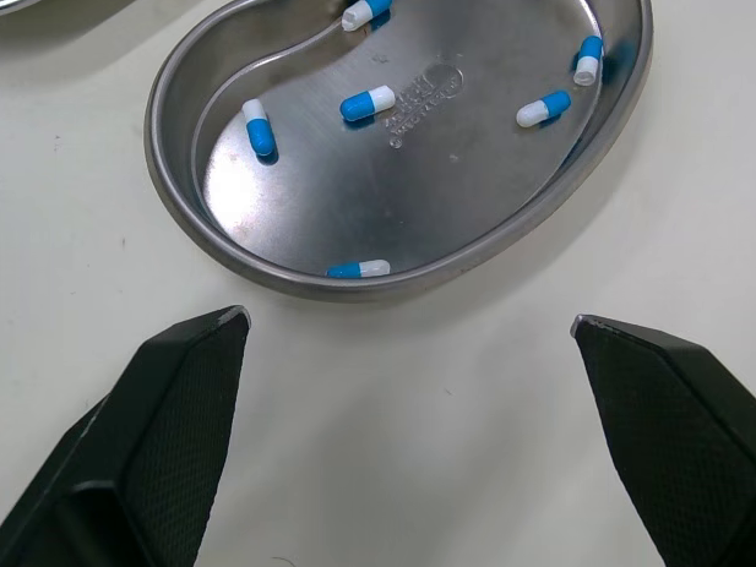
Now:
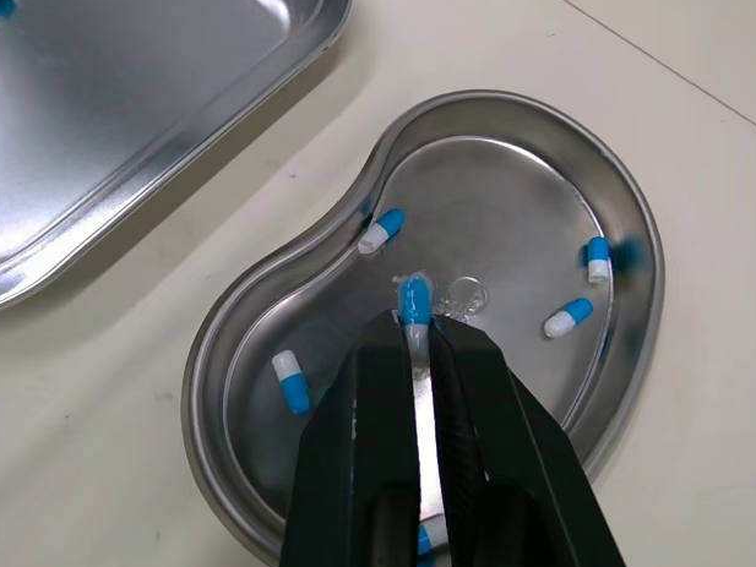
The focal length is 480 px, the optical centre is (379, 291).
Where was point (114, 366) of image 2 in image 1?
[107, 107]
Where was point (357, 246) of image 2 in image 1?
[340, 23]
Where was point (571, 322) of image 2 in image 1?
[543, 110]
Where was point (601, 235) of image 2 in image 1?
[597, 35]
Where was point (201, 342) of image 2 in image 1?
[171, 61]
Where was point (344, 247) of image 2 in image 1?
[328, 23]
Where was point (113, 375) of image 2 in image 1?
[105, 114]
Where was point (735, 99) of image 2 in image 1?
out of view
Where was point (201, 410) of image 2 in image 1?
[164, 116]
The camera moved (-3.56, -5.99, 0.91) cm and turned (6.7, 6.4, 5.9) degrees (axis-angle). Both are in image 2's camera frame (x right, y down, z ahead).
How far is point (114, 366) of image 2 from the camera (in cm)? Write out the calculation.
In image 1: (107, 107)
Lens distortion: small
With the camera's turn undone = (107, 107) rotated by (-6.7, -6.4, -5.9) degrees = (27, 190)
Disparity in y = 190 - 366 = -176 px
Pixels from centre = 190 - 291 = -101 px
Depth = (focal length * move down - pixels from centre * move ahead) / disparity = (480 * (-5.99) - (-101) * 0.91) / (-176) = (-2875.2 - (-91.91)) / (-176) = -2783.29 / (-176) = 15.8 cm
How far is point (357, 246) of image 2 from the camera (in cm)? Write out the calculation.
In image 1: (340, 23)
Lens distortion: small
With the camera's turn undone = (340, 23) rotated by (-6.7, -6.4, -5.9) degrees = (265, 96)
Disparity in y = 96 - 246 = -150 px
Pixels from centre = 96 - 291 = -195 px
Depth = (focal length * move down - pixels from centre * move ahead) / disparity = (480 * (-5.99) - (-195) * 0.91) / (-150) = (-2875.2 - (-177.45)) / (-150) = -2697.75 / (-150) = 18.0 cm
